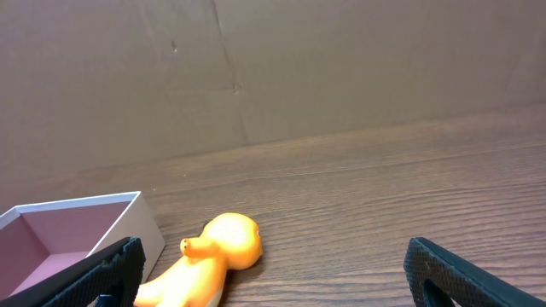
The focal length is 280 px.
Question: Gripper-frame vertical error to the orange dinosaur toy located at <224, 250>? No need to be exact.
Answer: Down 15 centimetres.

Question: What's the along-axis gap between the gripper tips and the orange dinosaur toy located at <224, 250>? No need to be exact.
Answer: Approximately 15 centimetres.

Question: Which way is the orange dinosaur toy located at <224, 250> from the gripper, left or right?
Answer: Left.

